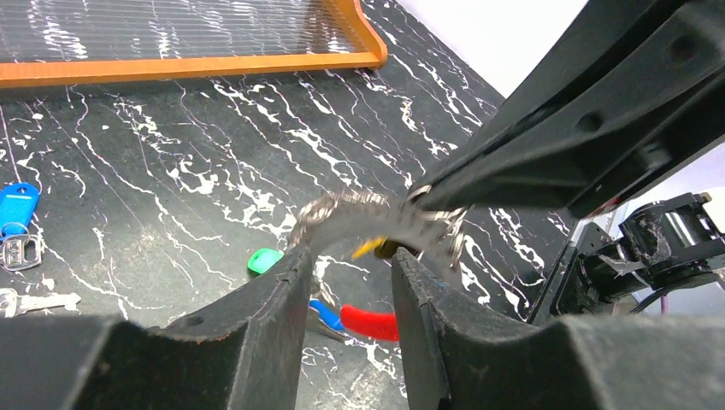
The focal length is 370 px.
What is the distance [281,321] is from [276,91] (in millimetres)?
390

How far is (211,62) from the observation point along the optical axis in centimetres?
39.0

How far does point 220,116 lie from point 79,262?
0.625 ft

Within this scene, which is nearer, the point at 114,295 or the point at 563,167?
the point at 563,167

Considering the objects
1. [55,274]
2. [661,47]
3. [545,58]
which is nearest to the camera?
[661,47]

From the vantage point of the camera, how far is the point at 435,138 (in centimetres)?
50.9

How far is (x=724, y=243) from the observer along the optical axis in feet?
1.117

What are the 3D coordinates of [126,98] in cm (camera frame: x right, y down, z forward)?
(-22.1, -10.6, 35.2)

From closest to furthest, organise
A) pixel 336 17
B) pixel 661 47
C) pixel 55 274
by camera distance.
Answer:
1. pixel 661 47
2. pixel 55 274
3. pixel 336 17

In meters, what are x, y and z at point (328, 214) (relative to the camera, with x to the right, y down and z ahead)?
(-0.011, 0.003, 0.151)

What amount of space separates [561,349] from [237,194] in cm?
33.8

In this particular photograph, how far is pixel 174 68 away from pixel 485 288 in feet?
1.294

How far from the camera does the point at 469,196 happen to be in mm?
173

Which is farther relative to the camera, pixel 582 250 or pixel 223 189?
pixel 582 250

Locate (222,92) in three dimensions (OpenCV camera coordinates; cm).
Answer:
(-14.6, -12.7, 40.3)

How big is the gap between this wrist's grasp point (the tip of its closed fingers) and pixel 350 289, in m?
0.197

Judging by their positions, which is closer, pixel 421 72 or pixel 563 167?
pixel 563 167

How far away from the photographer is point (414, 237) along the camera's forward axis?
168 mm

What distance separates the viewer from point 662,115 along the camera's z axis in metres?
0.131

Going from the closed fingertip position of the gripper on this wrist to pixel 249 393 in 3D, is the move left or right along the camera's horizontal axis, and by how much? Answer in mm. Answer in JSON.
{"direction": "left", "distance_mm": 16}

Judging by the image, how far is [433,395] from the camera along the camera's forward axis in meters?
0.071

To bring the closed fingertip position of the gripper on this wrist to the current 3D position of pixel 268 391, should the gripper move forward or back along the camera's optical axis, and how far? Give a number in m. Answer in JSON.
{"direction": "back", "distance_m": 0.072}

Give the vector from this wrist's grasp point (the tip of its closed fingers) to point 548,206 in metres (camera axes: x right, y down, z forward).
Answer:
(0.101, -0.019, 0.039)

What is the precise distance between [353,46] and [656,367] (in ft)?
1.804

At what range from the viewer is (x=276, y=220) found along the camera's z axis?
1.133 feet

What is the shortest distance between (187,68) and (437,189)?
12.49 inches

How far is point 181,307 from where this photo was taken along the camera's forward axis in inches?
10.85
